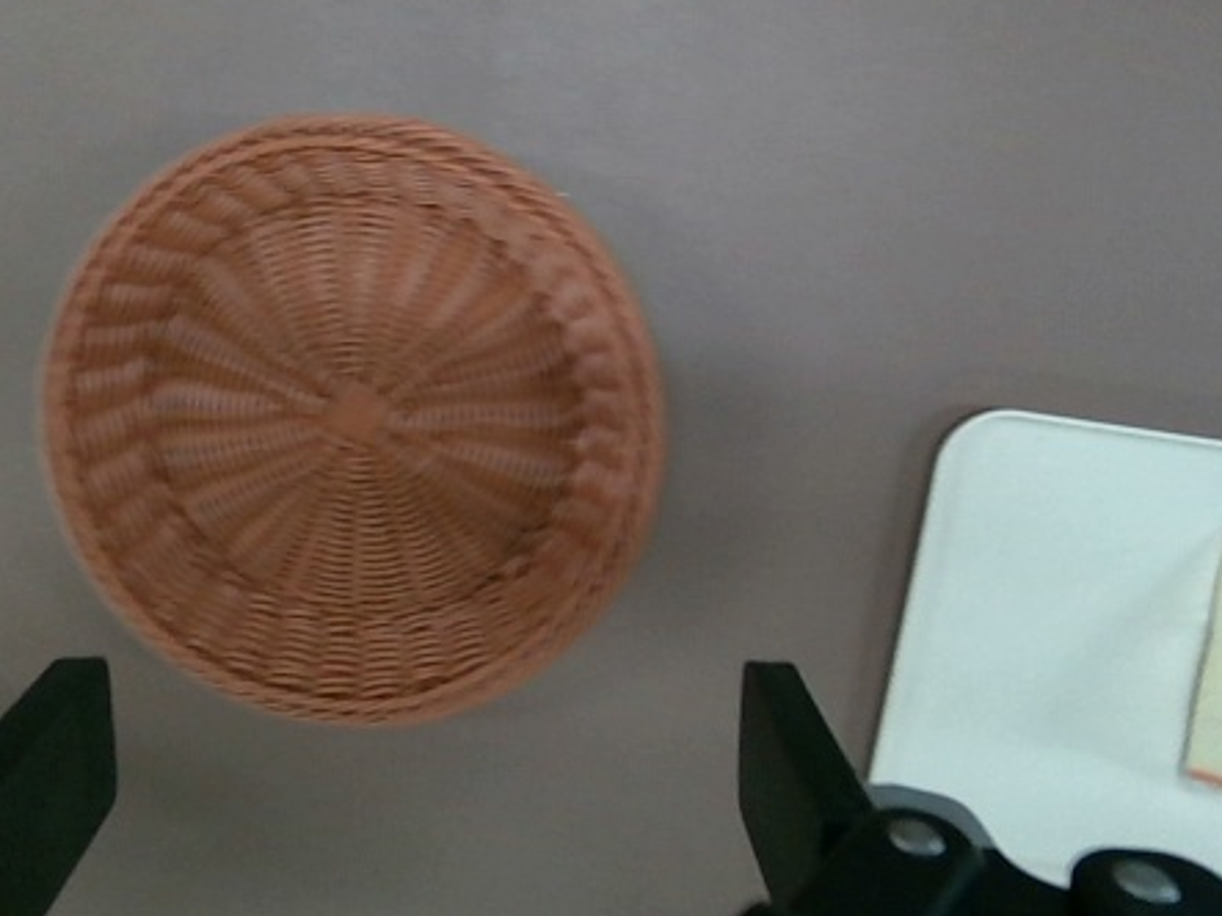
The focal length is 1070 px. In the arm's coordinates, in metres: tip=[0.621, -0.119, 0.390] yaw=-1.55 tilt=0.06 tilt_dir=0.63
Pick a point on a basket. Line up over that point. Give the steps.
Basket: pixel (351, 387)
Spot straight below the gripper: (513, 350)
Offset right in the picture ~ -0.082 m
Offset up in the picture ~ -0.018 m
Picture right, in the arm's axes = (cos(yaw), sin(yaw)) = (cos(-1.55), sin(-1.55)) = (0.021, -1.000)
Picture up, in the arm's axes = (-sin(yaw), cos(yaw)) = (1.000, 0.021)
Move = offset right * picture right + offset up * picture up = -0.082 * (0.021, -1.000) + (-0.018) * (1.000, 0.021) = (-0.020, 0.082) m
Goal = tip + move = (0.621, -0.119) + (-0.020, 0.082) = (0.601, -0.037) m
Length of the move = sqrt((-0.020)**2 + 0.082**2) = 0.084 m
Lined up to begin with (within 0.02 m)? 0.084 >= 0.02, so no
